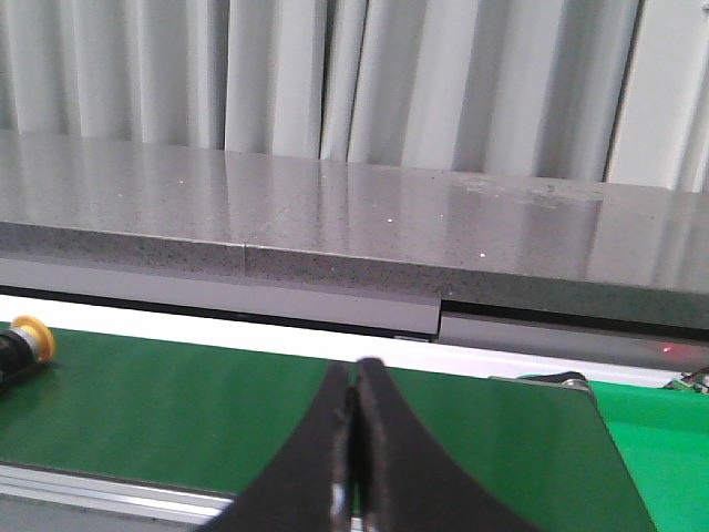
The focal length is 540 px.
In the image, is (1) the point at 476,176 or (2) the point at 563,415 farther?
(1) the point at 476,176

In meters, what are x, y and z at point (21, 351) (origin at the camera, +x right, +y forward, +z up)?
(-0.226, 0.378, -0.068)

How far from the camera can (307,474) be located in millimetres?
72

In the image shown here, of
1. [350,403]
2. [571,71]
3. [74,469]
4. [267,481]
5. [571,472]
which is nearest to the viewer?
[267,481]

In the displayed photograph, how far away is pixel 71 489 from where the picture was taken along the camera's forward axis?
30.6cm

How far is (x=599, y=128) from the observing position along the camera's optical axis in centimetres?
106.5

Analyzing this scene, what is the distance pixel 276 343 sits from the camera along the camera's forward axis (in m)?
0.588

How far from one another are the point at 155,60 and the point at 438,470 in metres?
1.203

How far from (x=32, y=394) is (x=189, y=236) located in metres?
0.267

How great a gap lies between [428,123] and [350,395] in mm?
1045

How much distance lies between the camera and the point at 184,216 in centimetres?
67.0

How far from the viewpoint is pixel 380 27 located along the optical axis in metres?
1.022

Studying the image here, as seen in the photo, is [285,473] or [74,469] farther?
[74,469]

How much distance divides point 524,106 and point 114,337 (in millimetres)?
884

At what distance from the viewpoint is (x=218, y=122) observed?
3.820 feet

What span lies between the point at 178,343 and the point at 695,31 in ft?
3.415

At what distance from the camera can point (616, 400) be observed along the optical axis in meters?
0.482

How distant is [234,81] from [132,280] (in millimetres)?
612

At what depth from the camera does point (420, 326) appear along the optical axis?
60.8 centimetres

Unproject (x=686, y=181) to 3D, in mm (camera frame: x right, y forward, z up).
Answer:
(649, 1065, 139)

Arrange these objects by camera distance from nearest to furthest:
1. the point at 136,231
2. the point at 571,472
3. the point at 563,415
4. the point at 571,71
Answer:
the point at 571,472 < the point at 563,415 < the point at 136,231 < the point at 571,71

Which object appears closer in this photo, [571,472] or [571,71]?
[571,472]

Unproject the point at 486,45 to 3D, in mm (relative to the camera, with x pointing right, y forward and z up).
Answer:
(256, 1035, 390)
